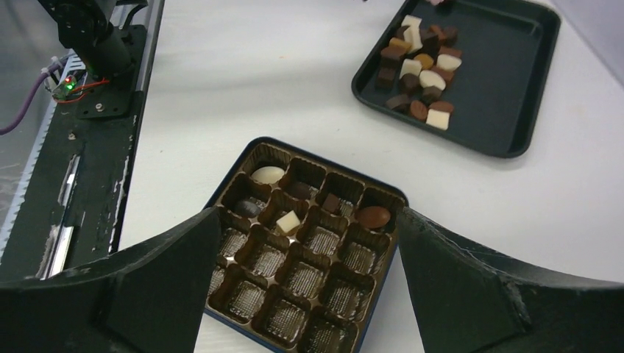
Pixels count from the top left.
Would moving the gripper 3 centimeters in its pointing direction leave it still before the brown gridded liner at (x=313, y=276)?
Yes.
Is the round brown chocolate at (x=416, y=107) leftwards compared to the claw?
No.
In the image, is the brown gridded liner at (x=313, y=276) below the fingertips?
Yes.
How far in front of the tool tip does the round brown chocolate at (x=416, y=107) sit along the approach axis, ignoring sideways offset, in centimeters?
26.2 centimeters.
